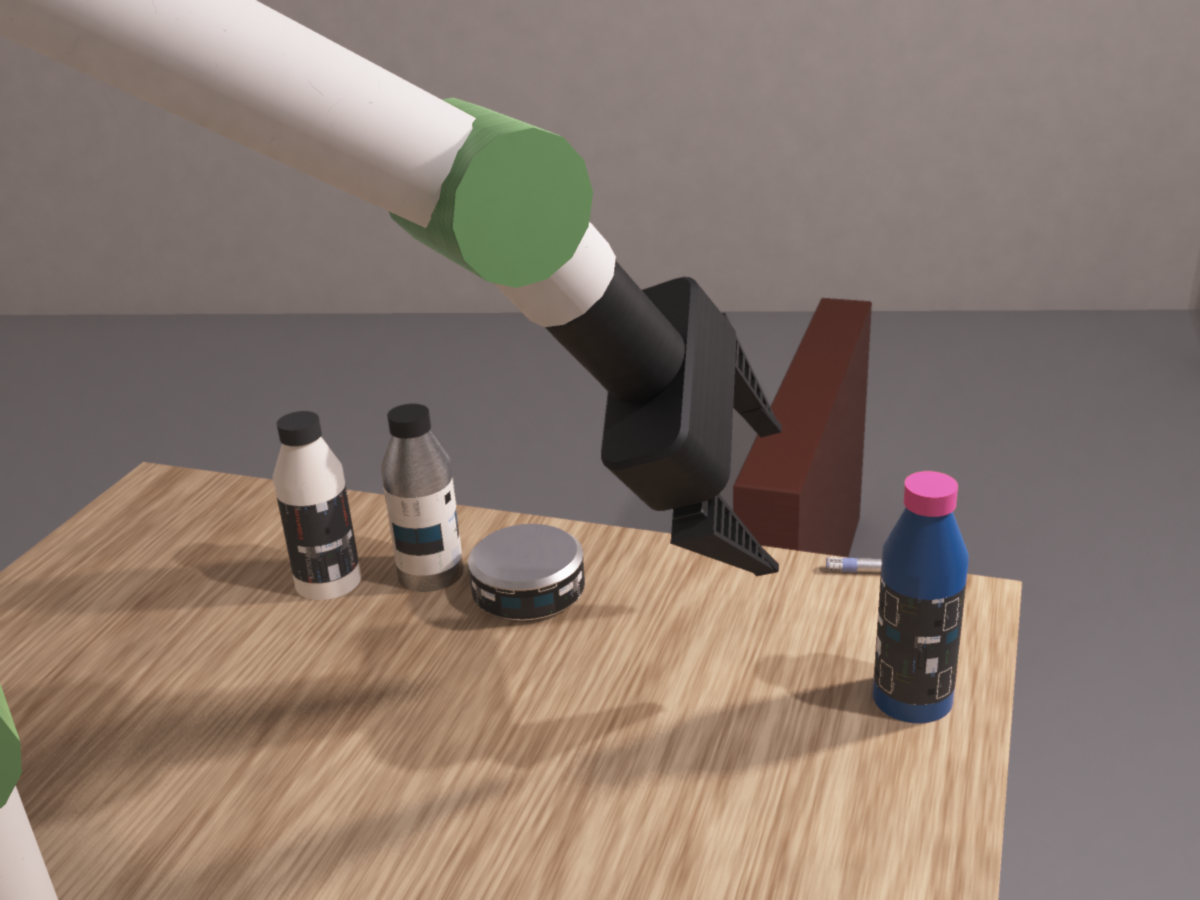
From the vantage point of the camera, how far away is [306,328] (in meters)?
3.841

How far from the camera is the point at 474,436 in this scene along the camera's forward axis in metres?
3.158

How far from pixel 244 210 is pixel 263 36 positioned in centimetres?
351.6

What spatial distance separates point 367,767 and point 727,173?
3014 millimetres

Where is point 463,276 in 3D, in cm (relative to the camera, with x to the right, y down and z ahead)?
(-41.9, -53.2, 382.6)

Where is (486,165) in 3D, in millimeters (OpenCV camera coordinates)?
(-47, -118, 518)

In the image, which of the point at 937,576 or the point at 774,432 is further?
the point at 774,432

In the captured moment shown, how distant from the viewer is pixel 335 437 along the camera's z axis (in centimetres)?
319.3

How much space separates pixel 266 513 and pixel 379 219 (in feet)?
9.319

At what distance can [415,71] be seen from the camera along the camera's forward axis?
353.8 centimetres

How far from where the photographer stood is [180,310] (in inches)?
157.28

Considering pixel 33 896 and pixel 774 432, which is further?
pixel 774 432

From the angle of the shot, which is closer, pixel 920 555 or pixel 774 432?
pixel 920 555

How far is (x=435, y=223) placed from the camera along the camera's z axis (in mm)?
536

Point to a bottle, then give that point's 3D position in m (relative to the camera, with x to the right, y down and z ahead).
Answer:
(921, 604), at (0.191, 0.092, 0.742)

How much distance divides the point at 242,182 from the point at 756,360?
1.638m

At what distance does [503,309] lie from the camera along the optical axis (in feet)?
12.677

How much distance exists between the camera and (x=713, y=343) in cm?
67.8
